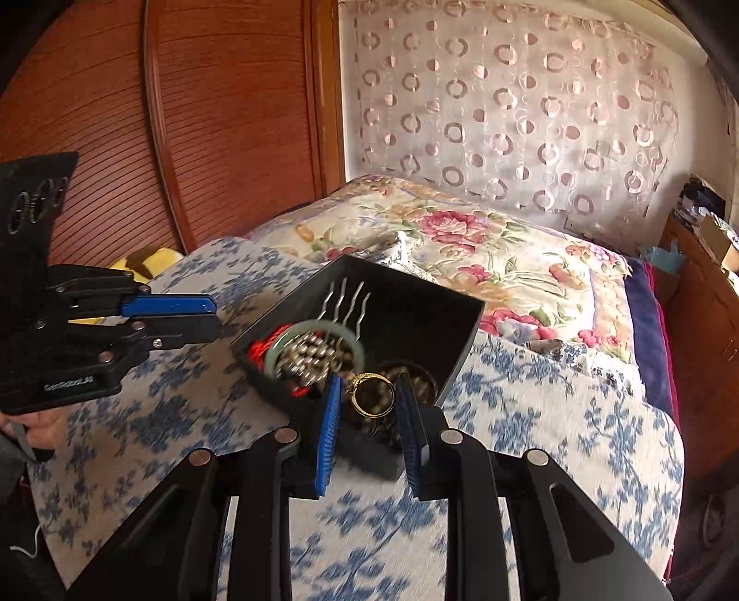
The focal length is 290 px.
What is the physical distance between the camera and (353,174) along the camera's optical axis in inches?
85.68

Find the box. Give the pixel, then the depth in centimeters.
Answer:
(415, 296), 21.4 centimeters

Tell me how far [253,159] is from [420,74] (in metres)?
1.374

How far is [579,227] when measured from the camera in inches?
57.08

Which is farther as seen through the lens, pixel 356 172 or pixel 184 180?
pixel 356 172

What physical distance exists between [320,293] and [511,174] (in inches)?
73.17

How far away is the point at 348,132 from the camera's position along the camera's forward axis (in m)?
1.949

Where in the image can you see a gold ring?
(372,393)

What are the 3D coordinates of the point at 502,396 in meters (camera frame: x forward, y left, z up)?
(0.194, -0.103, -0.065)

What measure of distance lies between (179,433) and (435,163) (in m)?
2.073

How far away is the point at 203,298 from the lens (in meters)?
0.153

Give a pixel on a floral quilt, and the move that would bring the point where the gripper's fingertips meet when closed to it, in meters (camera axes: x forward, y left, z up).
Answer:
(485, 258), offset (0.725, -0.378, 0.208)

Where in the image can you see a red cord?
(259, 351)

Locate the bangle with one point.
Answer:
(319, 327)

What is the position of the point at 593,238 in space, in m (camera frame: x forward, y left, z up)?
(1.416, -1.507, 0.492)

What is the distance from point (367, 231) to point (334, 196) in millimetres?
335

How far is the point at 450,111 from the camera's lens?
148.0cm

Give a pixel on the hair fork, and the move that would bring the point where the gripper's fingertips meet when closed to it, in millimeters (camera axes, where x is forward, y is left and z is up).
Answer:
(351, 309), offset (102, 15, 38)

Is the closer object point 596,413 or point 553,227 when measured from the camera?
point 596,413

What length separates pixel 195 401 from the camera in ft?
0.649

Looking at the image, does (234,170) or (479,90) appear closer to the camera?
(234,170)

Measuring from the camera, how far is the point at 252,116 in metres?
0.799

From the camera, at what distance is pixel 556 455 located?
151mm
